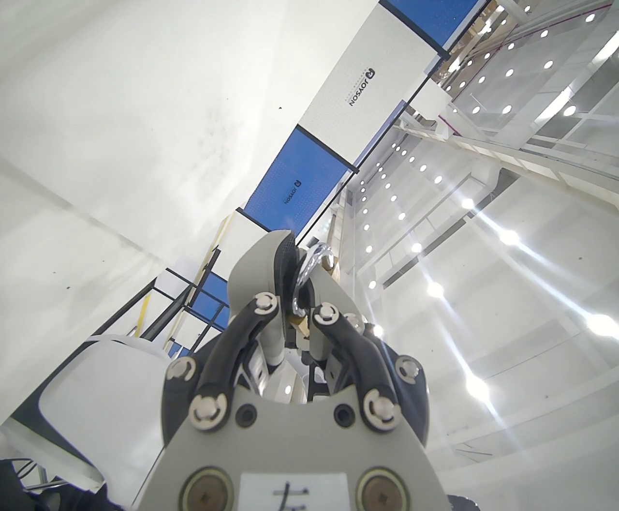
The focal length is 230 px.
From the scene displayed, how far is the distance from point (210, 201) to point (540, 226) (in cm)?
1001.4

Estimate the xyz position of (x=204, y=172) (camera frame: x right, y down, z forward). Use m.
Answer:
(-0.102, -0.088, 0.237)

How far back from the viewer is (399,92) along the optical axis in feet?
8.15

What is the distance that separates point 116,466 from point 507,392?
934.3cm

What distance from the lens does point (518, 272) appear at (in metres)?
7.04

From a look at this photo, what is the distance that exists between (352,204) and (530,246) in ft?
26.44

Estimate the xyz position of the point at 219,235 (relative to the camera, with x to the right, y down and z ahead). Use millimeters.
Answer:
(-1526, -390, 4264)

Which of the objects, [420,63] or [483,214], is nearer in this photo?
[420,63]

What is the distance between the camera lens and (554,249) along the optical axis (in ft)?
20.56

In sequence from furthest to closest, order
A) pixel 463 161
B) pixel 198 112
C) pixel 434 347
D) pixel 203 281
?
pixel 463 161 > pixel 434 347 > pixel 203 281 > pixel 198 112

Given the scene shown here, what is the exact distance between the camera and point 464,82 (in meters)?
10.07

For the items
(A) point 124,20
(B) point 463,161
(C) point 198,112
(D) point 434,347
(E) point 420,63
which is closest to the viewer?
(A) point 124,20

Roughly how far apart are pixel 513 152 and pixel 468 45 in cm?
602.2

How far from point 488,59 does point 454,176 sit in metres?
5.93

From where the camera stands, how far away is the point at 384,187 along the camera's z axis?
39.826ft

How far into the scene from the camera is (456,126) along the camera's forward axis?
949.9cm

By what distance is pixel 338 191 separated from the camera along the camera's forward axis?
3.27 metres

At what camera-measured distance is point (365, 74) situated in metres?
2.44

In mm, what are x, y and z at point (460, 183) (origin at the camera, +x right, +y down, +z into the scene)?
(6664, -3109, 9490)

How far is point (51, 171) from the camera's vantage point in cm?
9.7

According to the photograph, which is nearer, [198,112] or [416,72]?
[198,112]

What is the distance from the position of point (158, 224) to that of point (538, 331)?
9275 millimetres

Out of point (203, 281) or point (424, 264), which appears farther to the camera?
point (424, 264)
